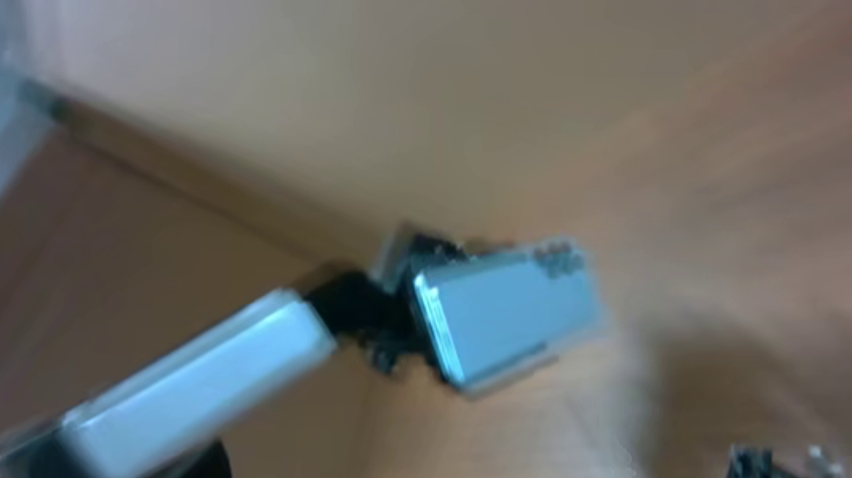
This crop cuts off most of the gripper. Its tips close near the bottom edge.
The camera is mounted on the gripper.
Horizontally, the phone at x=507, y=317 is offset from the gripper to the right.
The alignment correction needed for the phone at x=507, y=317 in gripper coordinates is 1.8 cm to the right and 9.1 cm down.
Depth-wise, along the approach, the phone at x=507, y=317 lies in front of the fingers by 22.9 cm.
